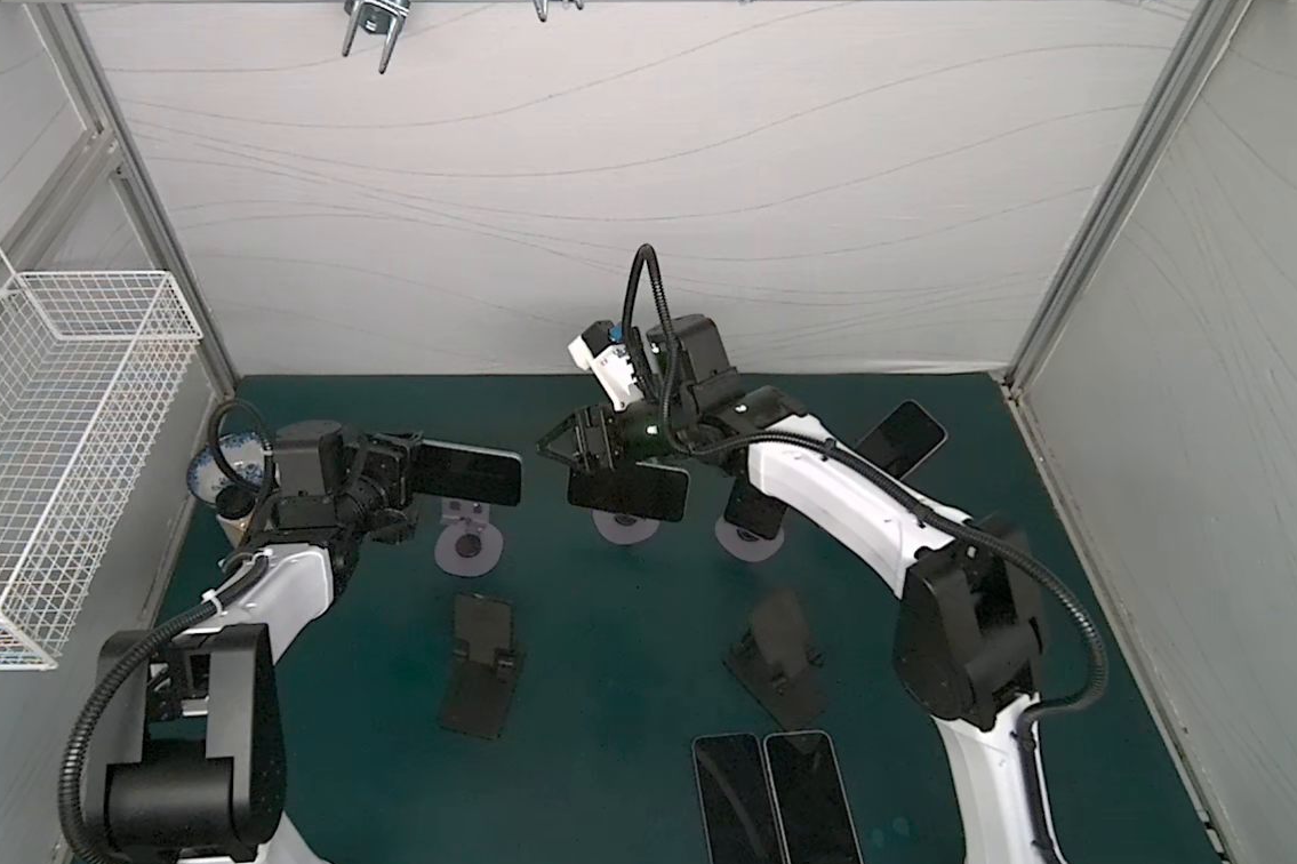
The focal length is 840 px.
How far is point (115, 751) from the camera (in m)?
0.47
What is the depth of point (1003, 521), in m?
0.58
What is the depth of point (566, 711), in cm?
91.8
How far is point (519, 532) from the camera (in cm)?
107.1
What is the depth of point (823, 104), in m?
0.96
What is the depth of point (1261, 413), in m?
0.84
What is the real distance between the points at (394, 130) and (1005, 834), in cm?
92.0
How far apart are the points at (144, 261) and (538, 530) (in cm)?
61.0
